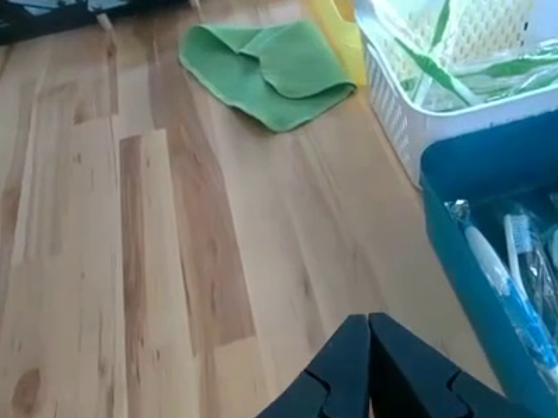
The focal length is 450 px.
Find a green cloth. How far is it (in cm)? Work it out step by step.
Position in the image: (270, 70)
Edges: (198, 79), (344, 74)
Span in the image = sqrt((344 - 198)**2 + (79 - 74)**2) = 146 px
Real span ~ 14.7 cm
Distance = focal length * real span / span in the image = 450 * 14.7 / 146 = 45.3 cm
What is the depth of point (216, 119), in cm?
41.8
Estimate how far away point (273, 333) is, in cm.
29.7
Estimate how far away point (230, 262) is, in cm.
33.2
